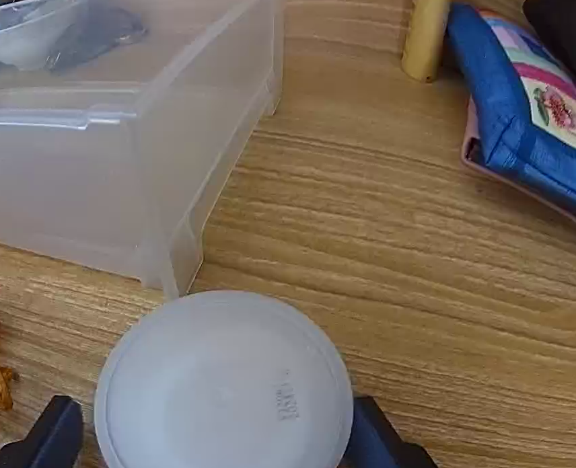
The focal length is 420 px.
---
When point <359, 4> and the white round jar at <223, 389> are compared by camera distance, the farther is point <359, 4>.
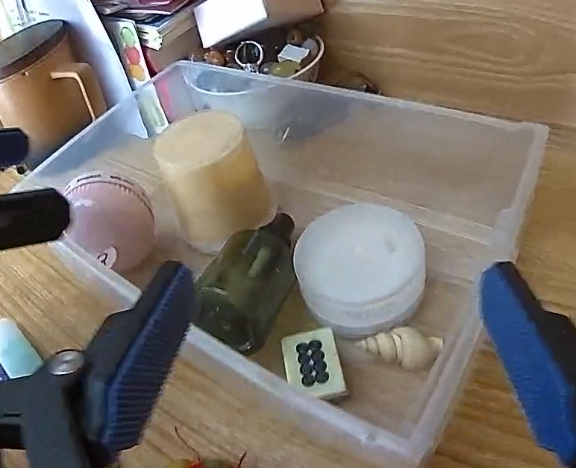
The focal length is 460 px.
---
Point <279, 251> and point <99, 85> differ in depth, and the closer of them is point <279, 251>.
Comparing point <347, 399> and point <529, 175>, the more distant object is point <347, 399>.
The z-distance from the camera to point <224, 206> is 0.26 m.
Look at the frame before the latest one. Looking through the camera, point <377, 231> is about 0.18 m away.
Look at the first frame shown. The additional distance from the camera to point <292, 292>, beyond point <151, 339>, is 0.05 m.
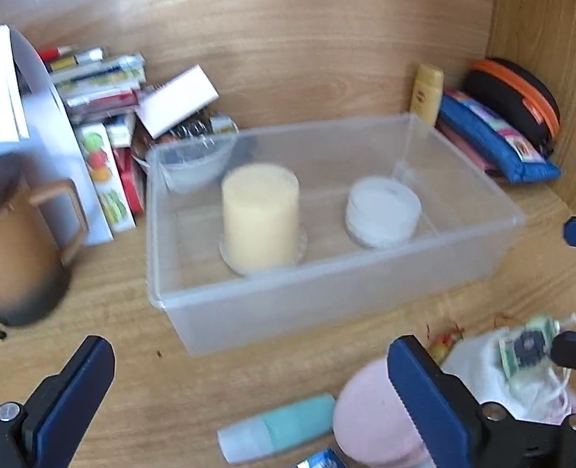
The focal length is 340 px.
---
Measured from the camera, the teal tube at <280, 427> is 0.17 m away.
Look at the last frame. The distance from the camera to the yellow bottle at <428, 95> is 0.40 m.
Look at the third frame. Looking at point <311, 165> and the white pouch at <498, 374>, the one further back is point <311, 165>.
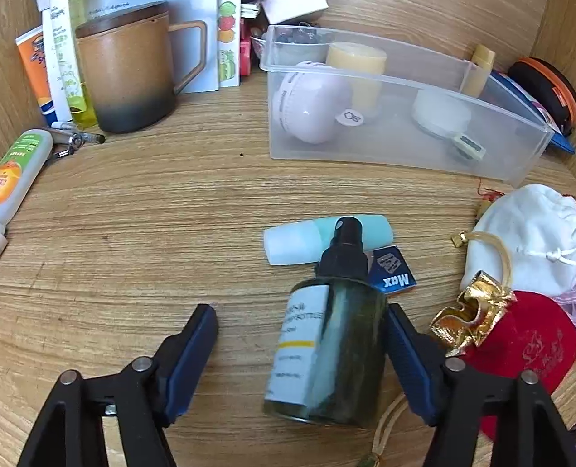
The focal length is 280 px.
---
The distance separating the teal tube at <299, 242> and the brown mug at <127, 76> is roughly 0.20 m.
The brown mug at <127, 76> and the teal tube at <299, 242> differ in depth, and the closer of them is the teal tube.
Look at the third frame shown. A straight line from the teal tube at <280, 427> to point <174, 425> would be 0.07 m long.
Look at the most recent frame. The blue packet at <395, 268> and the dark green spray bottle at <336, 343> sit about 0.07 m from each other.
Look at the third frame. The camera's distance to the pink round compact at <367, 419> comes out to 0.15 m.
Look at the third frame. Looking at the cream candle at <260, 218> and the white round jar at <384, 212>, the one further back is the white round jar.
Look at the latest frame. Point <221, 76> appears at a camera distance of 0.27 m.
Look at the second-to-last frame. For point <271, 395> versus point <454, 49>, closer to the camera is point <271, 395>.
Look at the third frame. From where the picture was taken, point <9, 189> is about 0.17 m away.
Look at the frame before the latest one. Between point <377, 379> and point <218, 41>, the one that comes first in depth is point <377, 379>.
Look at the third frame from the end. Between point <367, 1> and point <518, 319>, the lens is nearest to point <518, 319>.
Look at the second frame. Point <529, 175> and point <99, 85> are 0.32 m apart.
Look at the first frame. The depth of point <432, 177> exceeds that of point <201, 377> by 0.12 m.
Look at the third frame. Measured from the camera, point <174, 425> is 0.18 m away.
